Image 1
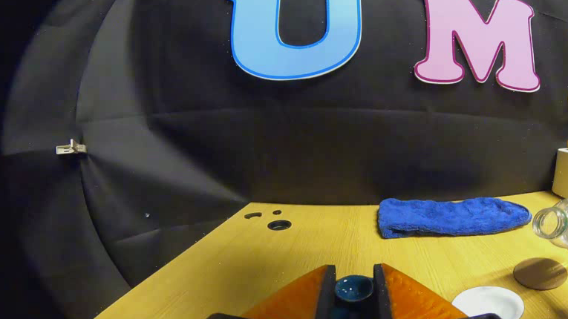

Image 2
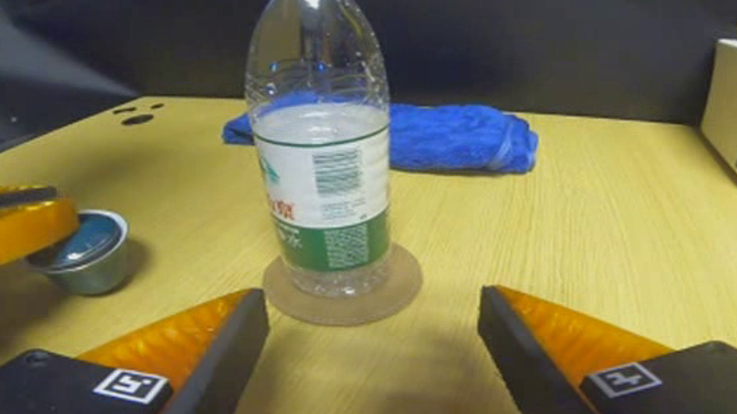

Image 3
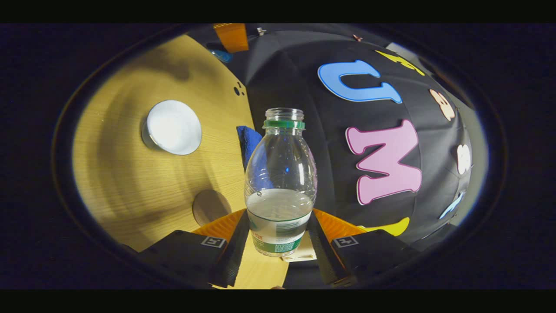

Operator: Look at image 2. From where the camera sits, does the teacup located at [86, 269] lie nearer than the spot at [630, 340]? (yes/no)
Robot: No.
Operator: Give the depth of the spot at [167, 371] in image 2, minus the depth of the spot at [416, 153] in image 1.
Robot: -32.3 cm.
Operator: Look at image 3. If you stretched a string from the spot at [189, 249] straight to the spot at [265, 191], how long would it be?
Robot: About 7.3 cm.
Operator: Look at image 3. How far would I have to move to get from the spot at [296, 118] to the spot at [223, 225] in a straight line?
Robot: About 11.6 cm.
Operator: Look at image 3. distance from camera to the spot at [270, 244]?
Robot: About 12.2 cm.
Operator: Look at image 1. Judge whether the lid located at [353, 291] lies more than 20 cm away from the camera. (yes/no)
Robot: No.
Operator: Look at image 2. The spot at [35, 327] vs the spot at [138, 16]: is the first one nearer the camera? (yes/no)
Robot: Yes.
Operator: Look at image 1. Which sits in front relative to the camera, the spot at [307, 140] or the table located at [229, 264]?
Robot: The table located at [229, 264].
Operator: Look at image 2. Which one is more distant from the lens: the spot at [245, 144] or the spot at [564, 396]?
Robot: The spot at [245, 144].
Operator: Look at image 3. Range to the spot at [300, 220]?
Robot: About 11.3 cm.
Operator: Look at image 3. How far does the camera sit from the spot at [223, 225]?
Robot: About 10.7 cm.
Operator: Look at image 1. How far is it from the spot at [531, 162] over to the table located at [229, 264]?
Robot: About 68.6 cm.
